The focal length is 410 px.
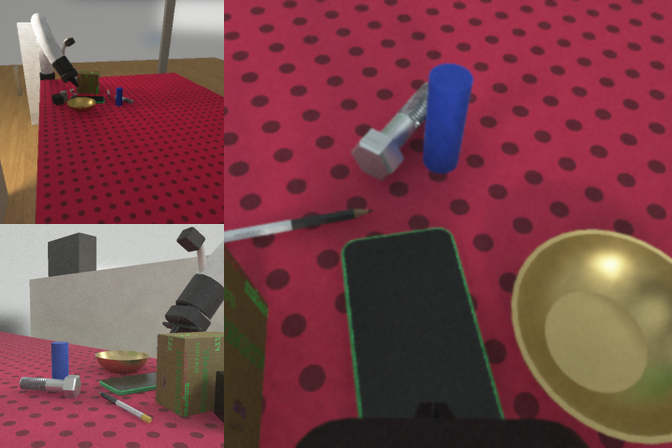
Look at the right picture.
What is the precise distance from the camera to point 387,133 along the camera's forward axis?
291mm

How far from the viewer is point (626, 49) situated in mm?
422

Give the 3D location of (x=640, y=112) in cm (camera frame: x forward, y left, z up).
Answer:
(37.0, -17.0, 9.9)

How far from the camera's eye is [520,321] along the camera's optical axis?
0.745ft

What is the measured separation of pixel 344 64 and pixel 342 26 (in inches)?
2.32

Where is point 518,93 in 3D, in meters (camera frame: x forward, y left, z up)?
(0.368, -0.062, 0.117)

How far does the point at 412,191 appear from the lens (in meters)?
0.297

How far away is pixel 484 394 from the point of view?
0.218 meters

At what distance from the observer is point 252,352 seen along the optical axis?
0.661ft

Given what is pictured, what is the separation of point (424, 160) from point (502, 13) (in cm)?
23.2

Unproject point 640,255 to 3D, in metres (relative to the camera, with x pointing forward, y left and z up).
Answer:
(0.254, -0.117, -0.019)

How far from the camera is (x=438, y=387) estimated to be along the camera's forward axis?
218 millimetres

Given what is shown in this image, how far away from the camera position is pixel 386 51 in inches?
15.10

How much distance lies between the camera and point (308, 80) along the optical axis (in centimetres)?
35.1
